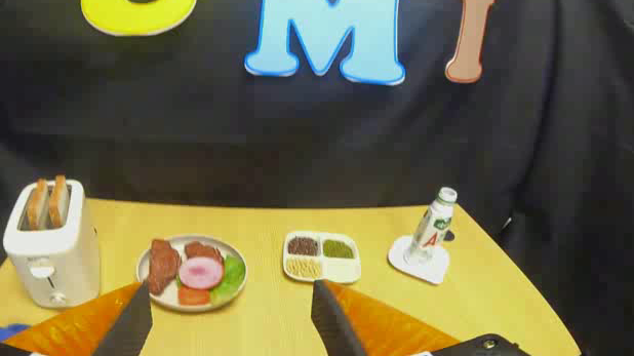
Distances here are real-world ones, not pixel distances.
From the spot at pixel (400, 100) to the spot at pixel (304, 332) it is 0.637 m.
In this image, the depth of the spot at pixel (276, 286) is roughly 0.610 m.
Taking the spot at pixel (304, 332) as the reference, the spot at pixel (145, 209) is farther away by 0.250 m.
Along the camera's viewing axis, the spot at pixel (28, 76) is 0.528 m out.
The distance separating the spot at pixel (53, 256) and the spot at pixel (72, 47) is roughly 0.528 m.
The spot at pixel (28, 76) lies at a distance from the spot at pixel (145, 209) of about 0.490 m.
